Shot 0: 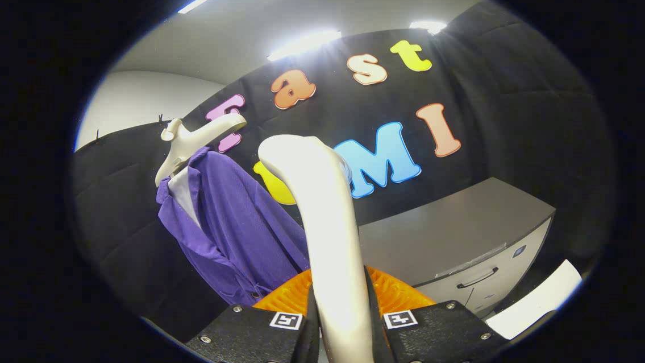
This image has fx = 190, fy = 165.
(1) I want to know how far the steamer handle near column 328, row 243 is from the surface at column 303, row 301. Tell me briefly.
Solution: 4.3 centimetres or so.
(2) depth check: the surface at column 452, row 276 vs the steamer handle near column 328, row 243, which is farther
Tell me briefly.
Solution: The surface at column 452, row 276 is more distant.
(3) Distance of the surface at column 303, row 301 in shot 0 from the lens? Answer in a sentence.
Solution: The surface at column 303, row 301 in shot 0 sits about 8.4 centimetres away.
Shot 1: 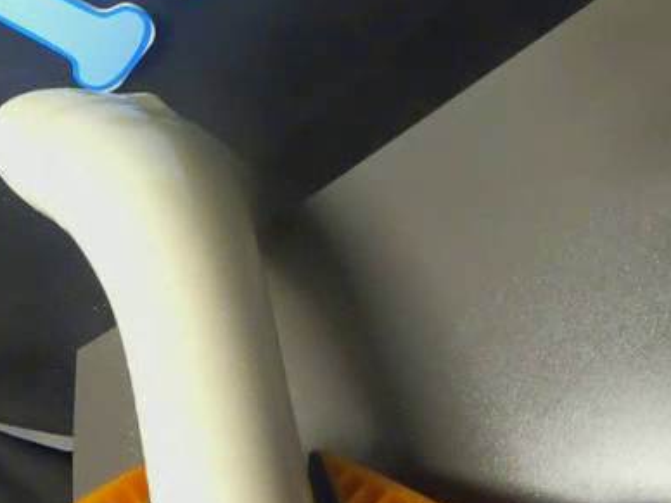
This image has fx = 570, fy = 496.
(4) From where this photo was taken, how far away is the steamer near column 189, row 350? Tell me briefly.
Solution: Roughly 11.0 centimetres from the viewpoint.
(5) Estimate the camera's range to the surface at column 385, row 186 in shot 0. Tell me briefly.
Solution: Depth: 83.6 centimetres.
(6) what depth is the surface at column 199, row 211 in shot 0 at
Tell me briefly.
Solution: Close to 32.2 centimetres.
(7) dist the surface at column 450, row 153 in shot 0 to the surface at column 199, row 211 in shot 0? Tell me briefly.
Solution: Estimated: 102.8 centimetres.
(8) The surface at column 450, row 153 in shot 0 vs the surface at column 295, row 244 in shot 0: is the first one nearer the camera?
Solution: no
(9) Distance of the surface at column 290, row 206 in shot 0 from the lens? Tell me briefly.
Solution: About 90.2 centimetres from the camera.
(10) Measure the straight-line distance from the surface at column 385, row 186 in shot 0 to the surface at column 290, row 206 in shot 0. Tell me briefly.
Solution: 46.7 centimetres or so.
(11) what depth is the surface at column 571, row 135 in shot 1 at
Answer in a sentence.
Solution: The camera is 16.1 centimetres from the surface at column 571, row 135 in shot 1.
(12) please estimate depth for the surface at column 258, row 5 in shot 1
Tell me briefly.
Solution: 43.6 centimetres from the camera.
